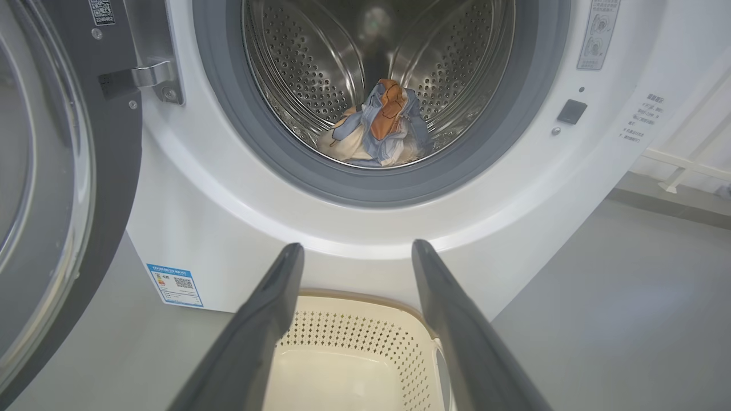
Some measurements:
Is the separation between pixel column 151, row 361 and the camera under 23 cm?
No.
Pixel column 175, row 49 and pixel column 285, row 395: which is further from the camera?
Pixel column 285, row 395.
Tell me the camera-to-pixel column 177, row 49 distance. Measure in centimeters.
Approximately 23.5 cm.
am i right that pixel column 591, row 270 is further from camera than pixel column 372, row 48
Yes.
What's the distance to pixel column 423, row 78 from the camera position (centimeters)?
Approximately 54.9 cm.
